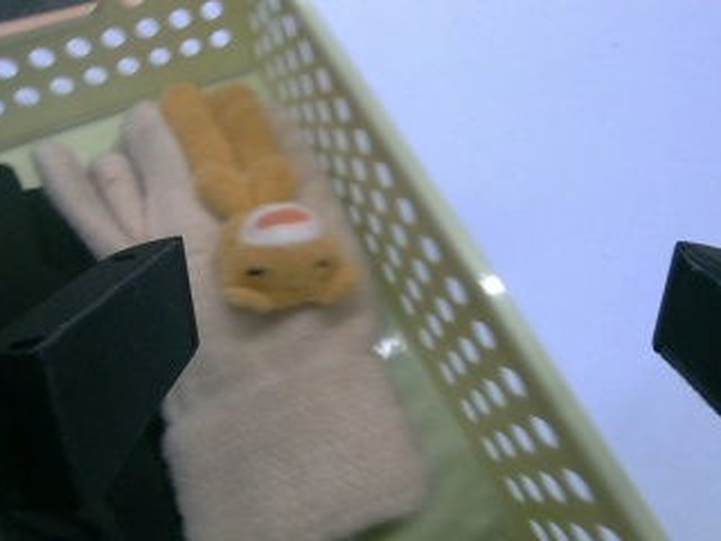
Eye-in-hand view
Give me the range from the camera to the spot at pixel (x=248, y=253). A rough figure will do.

Maybe 18 cm.

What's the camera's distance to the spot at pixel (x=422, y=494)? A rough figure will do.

The depth is 18 cm.

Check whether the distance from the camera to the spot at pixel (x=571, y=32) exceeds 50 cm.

nope

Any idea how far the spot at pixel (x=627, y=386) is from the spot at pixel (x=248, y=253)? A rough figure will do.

I'd say 17 cm.

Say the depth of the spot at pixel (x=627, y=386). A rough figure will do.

The depth is 20 cm.

